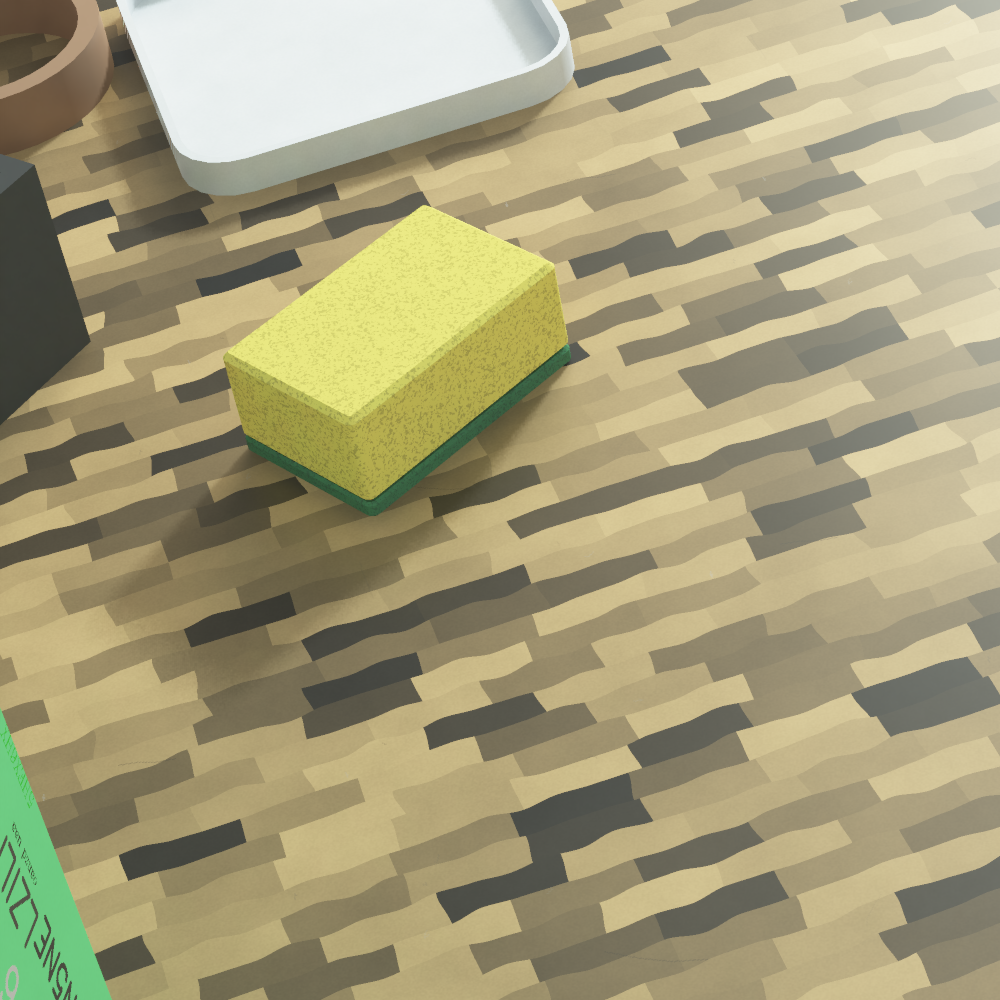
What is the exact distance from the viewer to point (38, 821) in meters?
0.702

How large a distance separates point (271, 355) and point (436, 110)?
0.176 m

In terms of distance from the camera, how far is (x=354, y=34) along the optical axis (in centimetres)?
116.5

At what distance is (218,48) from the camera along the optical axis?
46.16 inches

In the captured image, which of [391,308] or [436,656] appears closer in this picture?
[436,656]

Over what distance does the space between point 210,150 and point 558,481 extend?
0.236 m

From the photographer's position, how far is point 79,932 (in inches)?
28.64

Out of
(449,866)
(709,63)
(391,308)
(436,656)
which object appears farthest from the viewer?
(709,63)

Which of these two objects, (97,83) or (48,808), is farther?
(97,83)

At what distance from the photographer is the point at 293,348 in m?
0.967

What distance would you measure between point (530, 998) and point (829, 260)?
12.40 inches

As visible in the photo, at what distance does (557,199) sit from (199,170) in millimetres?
132

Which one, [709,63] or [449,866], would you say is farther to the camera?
[709,63]

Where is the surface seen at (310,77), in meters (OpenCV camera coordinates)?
(-0.071, -0.157, 1.148)

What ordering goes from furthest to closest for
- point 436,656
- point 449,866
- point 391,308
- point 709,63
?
point 709,63 → point 391,308 → point 436,656 → point 449,866

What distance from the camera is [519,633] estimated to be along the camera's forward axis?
91.4 centimetres

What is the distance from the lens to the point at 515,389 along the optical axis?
3.247ft

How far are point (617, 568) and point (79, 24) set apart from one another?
363mm

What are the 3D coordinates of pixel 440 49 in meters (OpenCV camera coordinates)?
(-0.022, -0.168, 1.148)

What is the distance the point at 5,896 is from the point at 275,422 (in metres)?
0.309

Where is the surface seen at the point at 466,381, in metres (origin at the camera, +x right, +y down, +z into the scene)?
(-0.011, -0.037, 0.969)

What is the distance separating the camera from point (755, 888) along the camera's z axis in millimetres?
827

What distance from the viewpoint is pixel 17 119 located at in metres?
1.139
